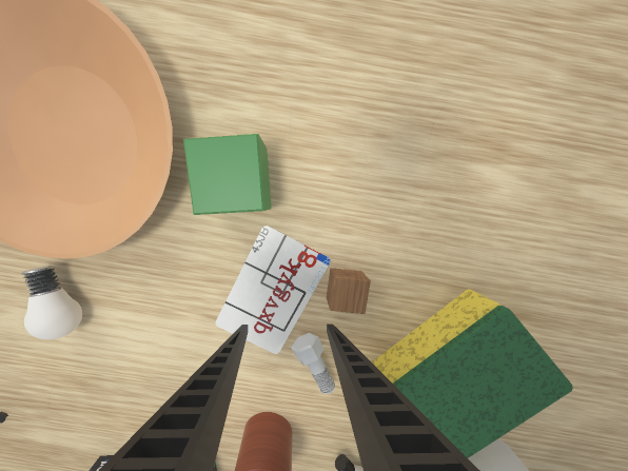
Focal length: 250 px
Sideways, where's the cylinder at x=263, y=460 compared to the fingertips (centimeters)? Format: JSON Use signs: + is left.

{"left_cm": 1.6}

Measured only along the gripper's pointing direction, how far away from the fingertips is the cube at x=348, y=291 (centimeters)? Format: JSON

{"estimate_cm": 0.6}

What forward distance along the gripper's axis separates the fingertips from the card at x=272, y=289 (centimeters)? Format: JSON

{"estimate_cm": 3.0}

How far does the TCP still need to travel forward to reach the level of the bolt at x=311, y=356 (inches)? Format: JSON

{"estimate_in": 0.5}

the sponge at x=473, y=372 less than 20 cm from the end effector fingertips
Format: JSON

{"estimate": true}

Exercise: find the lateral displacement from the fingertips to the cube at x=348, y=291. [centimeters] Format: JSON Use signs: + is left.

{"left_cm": -3.9}

